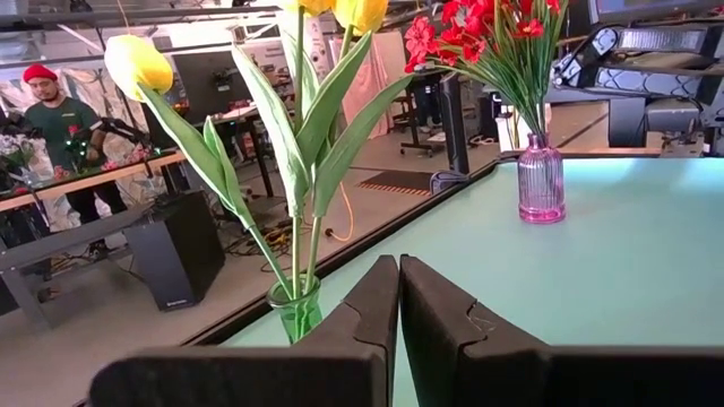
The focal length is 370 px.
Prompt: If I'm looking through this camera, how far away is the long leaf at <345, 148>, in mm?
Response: 223 mm.

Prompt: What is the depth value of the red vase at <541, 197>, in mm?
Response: 522 mm.

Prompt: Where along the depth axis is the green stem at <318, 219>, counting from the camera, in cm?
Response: 23 cm.

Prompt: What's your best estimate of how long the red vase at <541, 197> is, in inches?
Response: 5 in.

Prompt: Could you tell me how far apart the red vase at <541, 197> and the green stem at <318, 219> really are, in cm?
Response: 40 cm.

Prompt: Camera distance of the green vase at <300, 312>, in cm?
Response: 23 cm.

